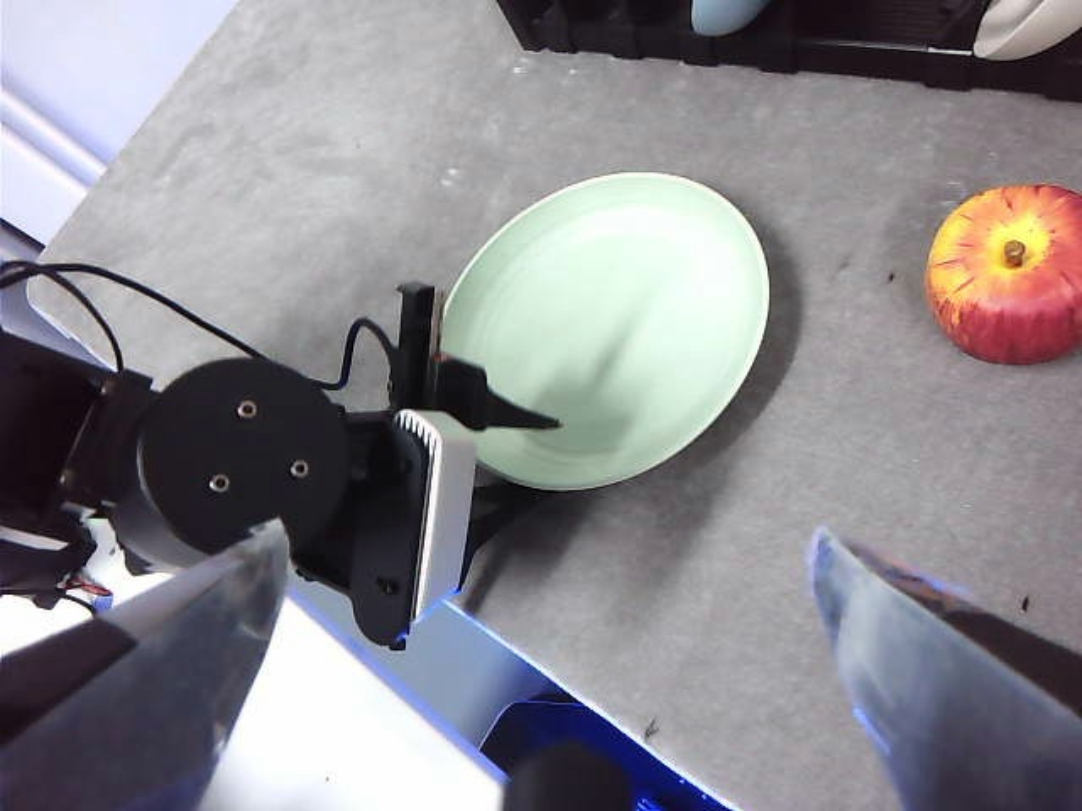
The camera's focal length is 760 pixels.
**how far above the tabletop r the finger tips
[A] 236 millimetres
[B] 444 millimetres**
A

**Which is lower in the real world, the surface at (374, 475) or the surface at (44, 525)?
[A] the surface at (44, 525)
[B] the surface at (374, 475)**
B

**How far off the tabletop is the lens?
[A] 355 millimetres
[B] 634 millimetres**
A

